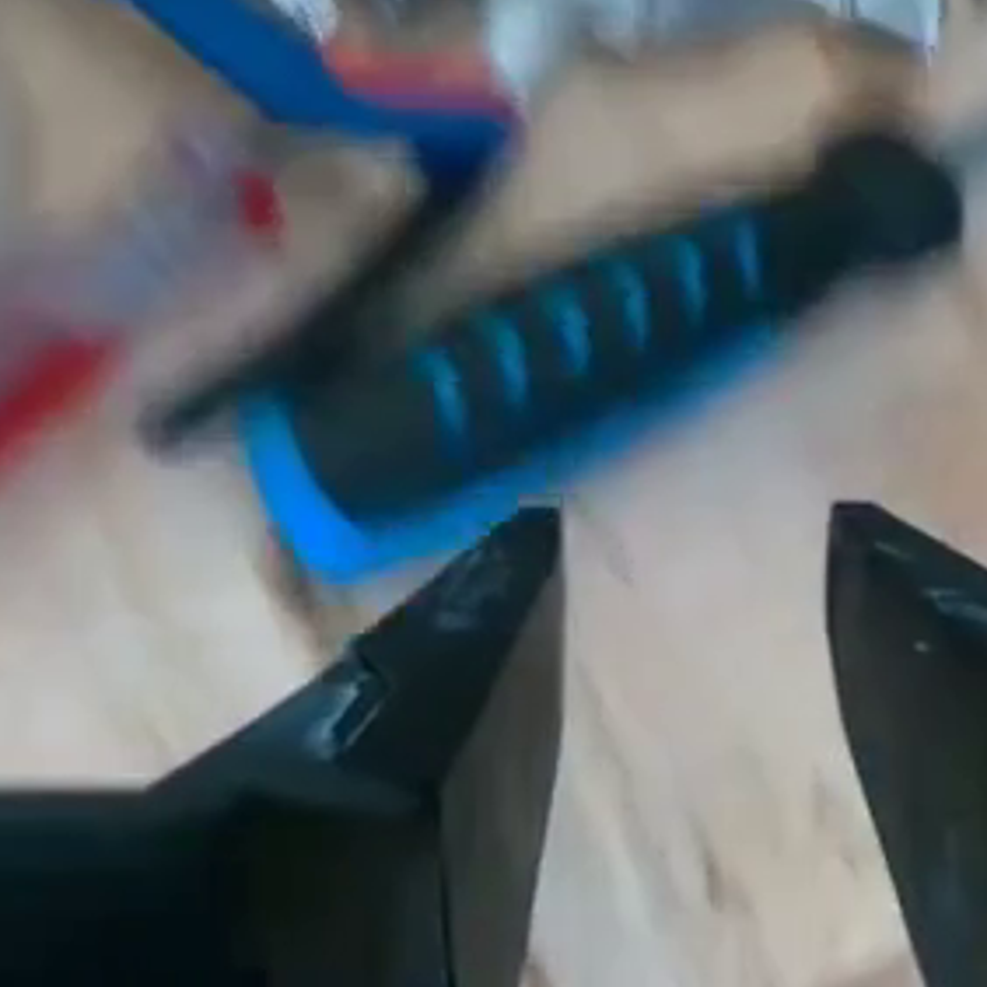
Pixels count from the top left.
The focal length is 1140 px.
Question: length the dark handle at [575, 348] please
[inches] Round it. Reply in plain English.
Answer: The physical length of the dark handle at [575, 348] comes to roughly 4 inches.

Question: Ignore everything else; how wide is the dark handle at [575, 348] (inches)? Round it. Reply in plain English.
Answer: The dark handle at [575, 348] is roughly 1 inch across.

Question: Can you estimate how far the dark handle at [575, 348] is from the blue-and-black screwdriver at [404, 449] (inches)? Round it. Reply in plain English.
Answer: The straight-line distance between the blue-and-black screwdriver at [404, 449] and the dark handle at [575, 348] is 1 inch.

